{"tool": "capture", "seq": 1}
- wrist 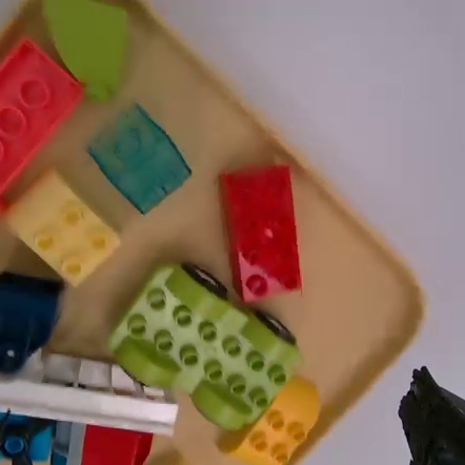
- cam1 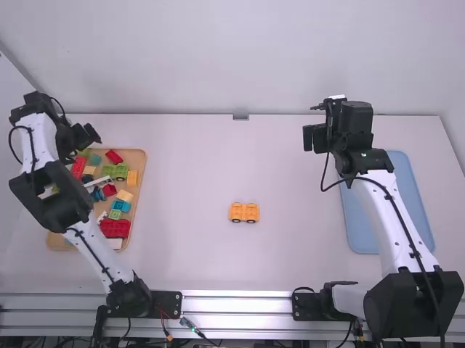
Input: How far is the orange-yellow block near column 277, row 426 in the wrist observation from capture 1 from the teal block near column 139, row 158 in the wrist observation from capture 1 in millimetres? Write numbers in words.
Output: one hundred sixty-six millimetres
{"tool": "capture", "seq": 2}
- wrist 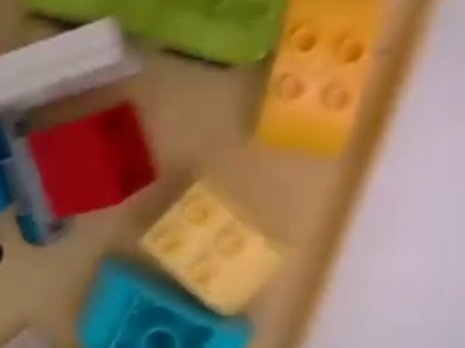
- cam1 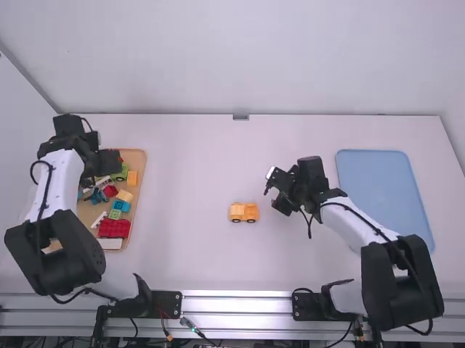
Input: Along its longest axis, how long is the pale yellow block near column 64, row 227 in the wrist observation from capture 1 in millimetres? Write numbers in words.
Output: forty-five millimetres
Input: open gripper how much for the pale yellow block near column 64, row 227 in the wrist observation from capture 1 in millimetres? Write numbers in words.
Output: thirty-two millimetres
